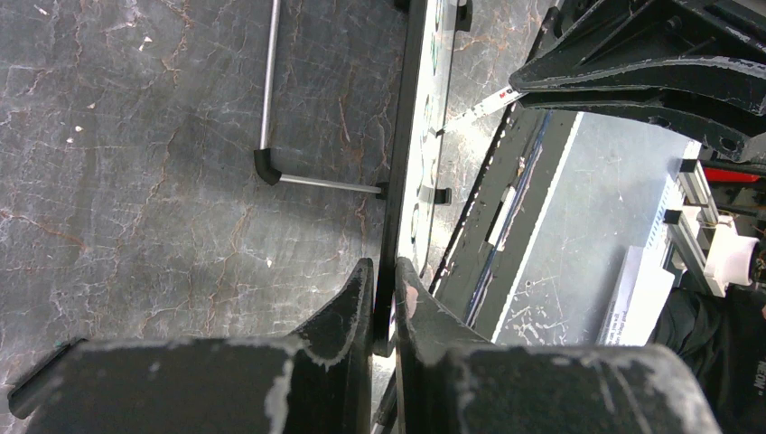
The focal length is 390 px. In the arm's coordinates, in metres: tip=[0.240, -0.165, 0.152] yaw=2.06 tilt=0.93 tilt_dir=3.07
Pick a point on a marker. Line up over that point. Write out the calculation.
Marker: pixel (503, 97)
Where the gripper would land: (261, 223)
Gap right in the picture ≈ 0.120 m
Gap up in the picture ≈ 0.080 m
Picture right, in the arm's axes = (cos(yaw), sin(yaw)) = (cos(2.06), sin(2.06)) = (-0.470, 0.883)
Picture up, in the arm's axes = (-sin(yaw), cos(yaw)) = (-0.883, -0.470)
Move = gap right × picture right + gap up × picture up = 0.120 × (-0.470, 0.883) + 0.080 × (-0.883, -0.470) = (-0.127, 0.068) m
New position = tip + move = (0.240, -0.165) + (-0.127, 0.068) = (0.113, -0.097) m
Length of the move = √((-0.127)² + 0.068²) = 0.144 m
Lined up before the move (within 0.02 m)? 0.144 ≥ 0.02, so no
